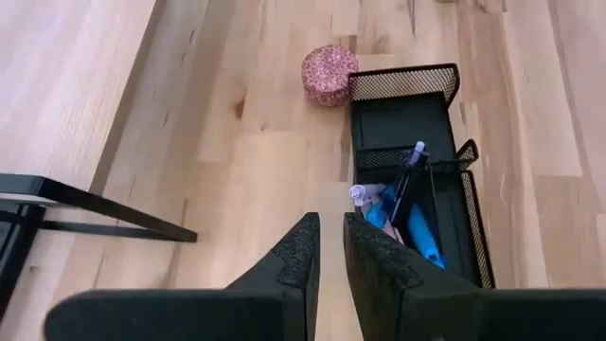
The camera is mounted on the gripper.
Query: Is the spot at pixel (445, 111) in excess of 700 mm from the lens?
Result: no
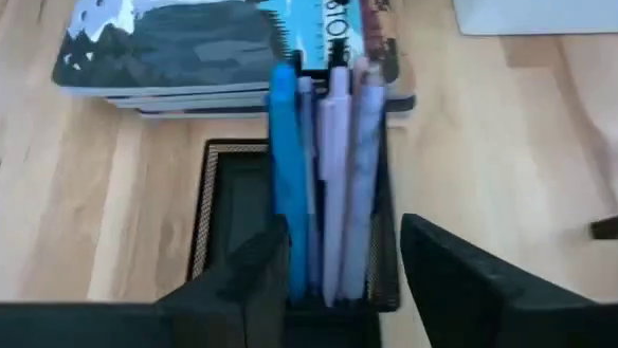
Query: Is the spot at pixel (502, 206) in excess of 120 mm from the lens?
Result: yes
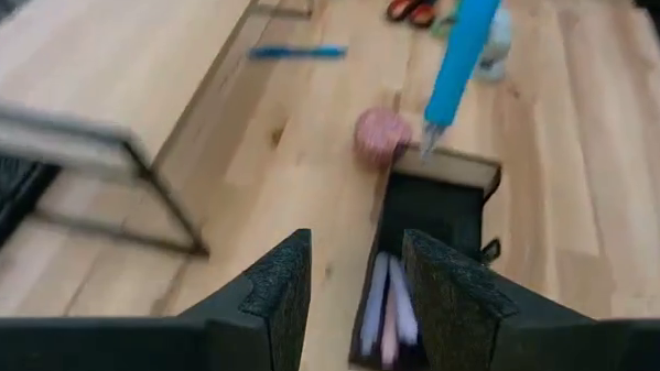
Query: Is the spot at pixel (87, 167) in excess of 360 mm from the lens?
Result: no
